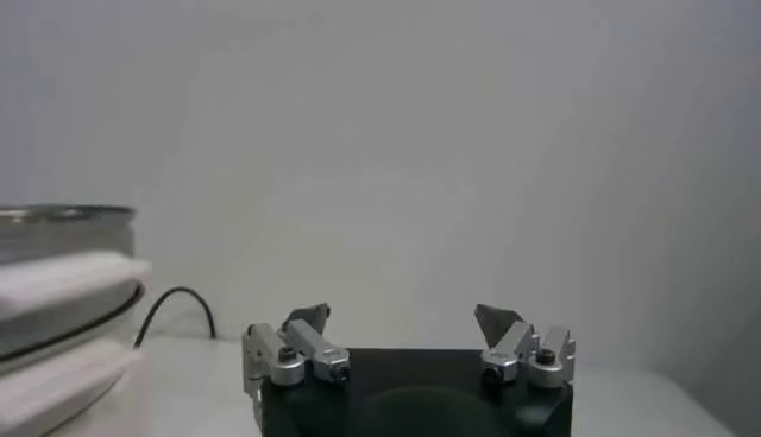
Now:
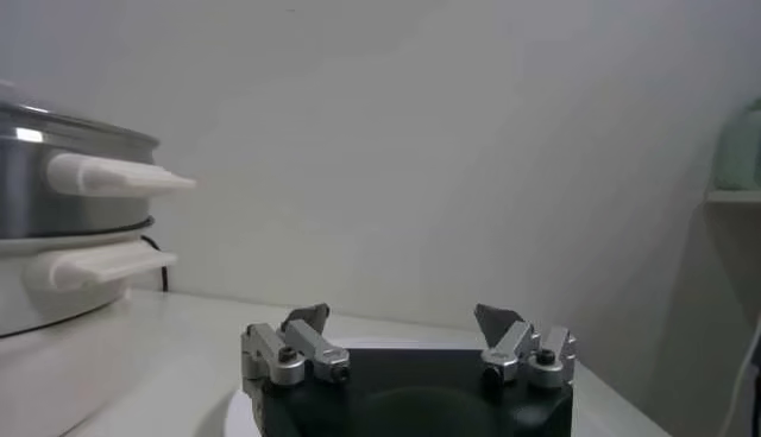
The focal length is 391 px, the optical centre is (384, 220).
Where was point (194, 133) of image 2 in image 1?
[219, 174]
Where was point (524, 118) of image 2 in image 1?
[593, 95]
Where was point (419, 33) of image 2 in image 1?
[443, 18]
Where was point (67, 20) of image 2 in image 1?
[96, 83]
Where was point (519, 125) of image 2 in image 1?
[586, 106]
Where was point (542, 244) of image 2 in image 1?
[637, 253]
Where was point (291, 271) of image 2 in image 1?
[334, 309]
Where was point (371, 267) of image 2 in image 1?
[421, 299]
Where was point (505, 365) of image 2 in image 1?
on the gripper
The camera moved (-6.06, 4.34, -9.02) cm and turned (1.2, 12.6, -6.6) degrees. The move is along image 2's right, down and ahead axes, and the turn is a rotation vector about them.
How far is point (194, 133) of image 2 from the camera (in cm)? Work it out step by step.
Same point in image 1: (219, 174)
Lens distortion: small
Without the rotation = (219, 174) rotated by (-1.2, -12.6, 6.6) degrees = (113, 151)
Shift in x = 113 - 194 = -81 px
Pixels from centre = 113 - 384 = -271 px
Depth = (focal length × move right - pixels from centre × move ahead) / shift = (391 × (-6.06) - (-271) × (-9.02)) / (-81) = (-2369.46 - 2444.42) / (-81) = -4813.88 / (-81) = 59.4 cm
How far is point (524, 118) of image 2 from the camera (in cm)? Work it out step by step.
Same point in image 1: (593, 95)
Lens distortion: small
Without the rotation = (593, 95) rotated by (-1.2, -12.6, 6.6) degrees = (503, 132)
Shift in x = 503 - 524 = -21 px
Pixels from centre = 503 - 384 = 119 px
Depth = (focal length × move right - pixels from centre × move ahead) / shift = (391 × (-6.06) - 119 × (-9.02)) / (-21) = (-2369.46 - (-1073.38)) / (-21) = -1296.08 / (-21) = 61.7 cm
